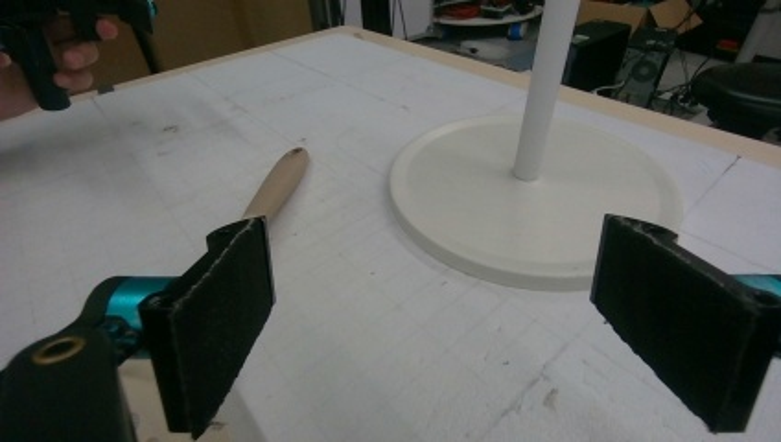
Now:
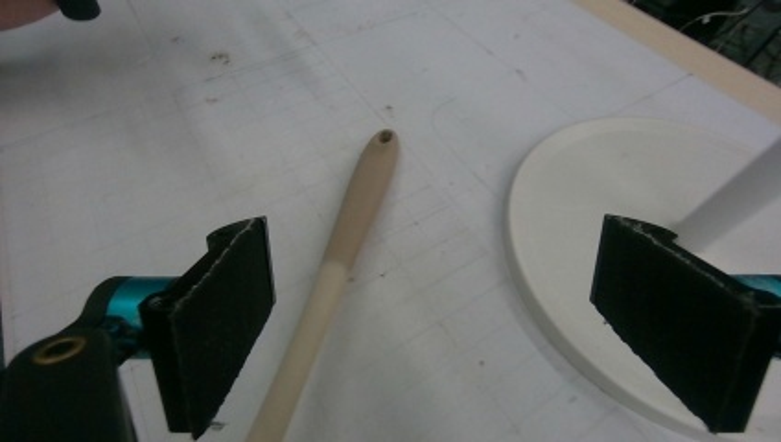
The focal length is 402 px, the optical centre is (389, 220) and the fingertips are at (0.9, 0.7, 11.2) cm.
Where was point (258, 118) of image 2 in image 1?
[200, 159]
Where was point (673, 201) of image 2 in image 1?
[509, 155]
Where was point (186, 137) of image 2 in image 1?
[140, 177]
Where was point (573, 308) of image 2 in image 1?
[442, 226]
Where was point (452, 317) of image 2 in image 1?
[349, 250]
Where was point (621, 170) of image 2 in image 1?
[476, 145]
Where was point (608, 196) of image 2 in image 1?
[467, 160]
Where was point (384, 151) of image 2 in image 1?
[294, 157]
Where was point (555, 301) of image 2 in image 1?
[427, 223]
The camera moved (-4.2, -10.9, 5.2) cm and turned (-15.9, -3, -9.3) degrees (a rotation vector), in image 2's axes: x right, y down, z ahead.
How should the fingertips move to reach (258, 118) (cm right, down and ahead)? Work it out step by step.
In image 1: (200, 159)
Lens distortion: small
Without the rotation = (200, 159) rotated by (15.9, 3, 9.3) degrees = (231, 8)
Parallax in y = 8 - 118 = -110 px
Pixels from centre = 8 - 220 = -212 px
Depth = (focal length * move down - pixels from centre * move ahead) / parallax = (402 * (-10.9) - (-212) * 5.2) / (-110) = (-4381.8 - (-1102.4)) / (-110) = -3279.4 / (-110) = 29.8 cm
Right of the camera = (x - centre x) * depth / focal length = (258 - 389) * 29.8 / 402 = -9.7 cm
Down from the camera = (y - centre y) * depth / focal length = (118 - 220) * 29.8 / 402 = -7.6 cm
Offset = (right, down, depth) - fingertips = (-9.7, -7.6, 29.8) - (0.9, 0.7, 11.2) = (-10.6, -8.3, 18.6) cm
Between the fingers? no
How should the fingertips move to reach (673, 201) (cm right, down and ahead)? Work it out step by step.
In image 1: (509, 155)
Lens distortion: small
Without the rotation = (509, 155) rotated by (15.9, 3, 9.3) degrees = (563, 55)
Parallax in y = 55 - 201 = -146 px
Pixels from centre = 55 - 220 = -165 px
Depth = (focal length * move down - pixels from centre * move ahead) / parallax = (402 * (-10.9) - (-165) * 5.2) / (-146) = (-4381.8 - (-858)) / (-146) = -3523.8 / (-146) = 24.1 cm
Right of the camera ~ 17.2 cm
Down from the camera ~ -1.1 cm
Offset = (right, down, depth) - fingertips = (17.2, -1.1, 24.1) - (0.9, 0.7, 11.2) = (16.3, -1.8, 12.9) cm
Between the fingers? no
